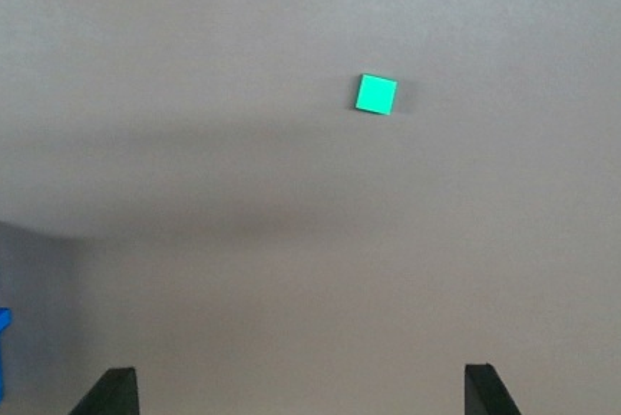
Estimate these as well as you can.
To line up with the green cube near (375, 91), the gripper must shift right.
In the tool frame, the up-or-down offset from the tool line to the green cube near (375, 91) is 94mm up.
The approach depth from the fingertips to the green cube near (375, 91) is about 428mm.
